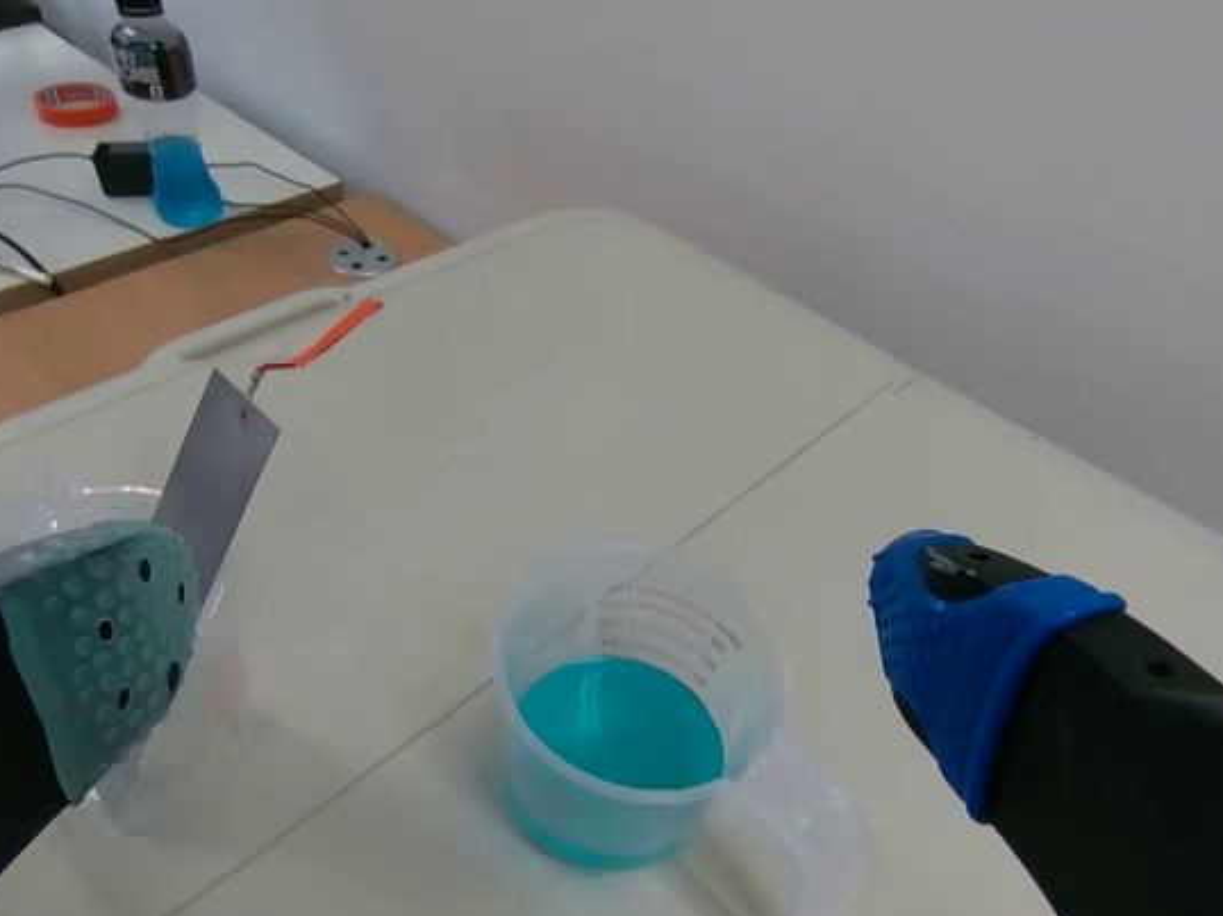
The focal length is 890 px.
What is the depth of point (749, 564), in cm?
42.7
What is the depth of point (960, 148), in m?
0.59
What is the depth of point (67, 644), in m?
0.09
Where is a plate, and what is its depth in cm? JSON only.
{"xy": [214, 480], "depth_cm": 27.7}
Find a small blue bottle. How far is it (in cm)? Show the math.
Position in the image: (176, 169)
Opposite edges: (138, 119), (197, 103)
Size in pixels = √((197 - 138)² + (119 - 103)²) = 61 px
Actual size ≈ 6.1 cm
Distance from the camera = focal length · actual size / size in pixels = 890 · 6.1 / 61 = 89.0 cm
